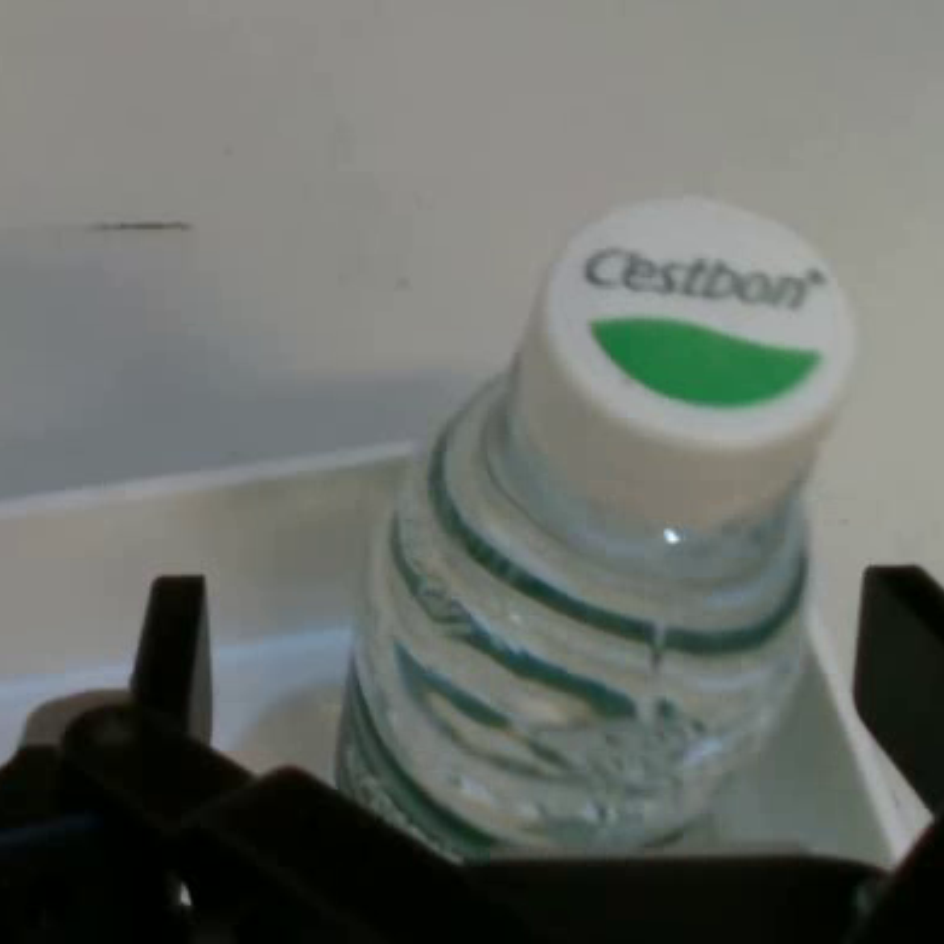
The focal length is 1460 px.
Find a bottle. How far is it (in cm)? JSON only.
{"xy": [621, 585], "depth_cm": 16.5}
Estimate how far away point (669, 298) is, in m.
0.15
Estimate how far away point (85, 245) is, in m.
0.40
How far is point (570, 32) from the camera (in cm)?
43.4
